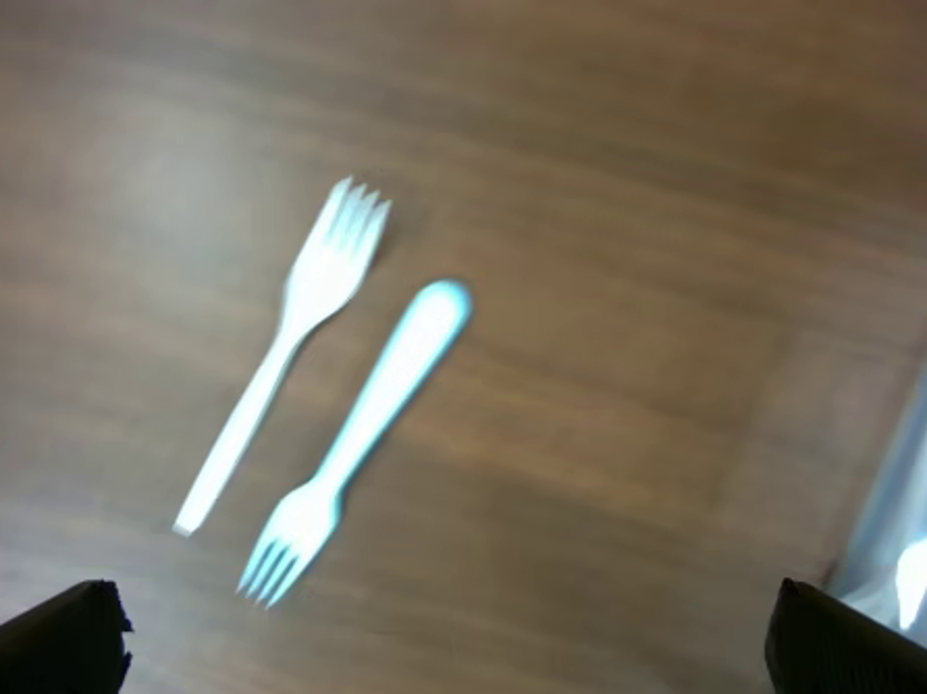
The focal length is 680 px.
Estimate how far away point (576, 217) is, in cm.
29.4
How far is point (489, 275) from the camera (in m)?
0.296
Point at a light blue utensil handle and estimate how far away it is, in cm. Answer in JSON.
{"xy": [437, 314], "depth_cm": 29.4}
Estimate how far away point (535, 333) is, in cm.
29.9
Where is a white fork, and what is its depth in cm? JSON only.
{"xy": [335, 256], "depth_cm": 29.2}
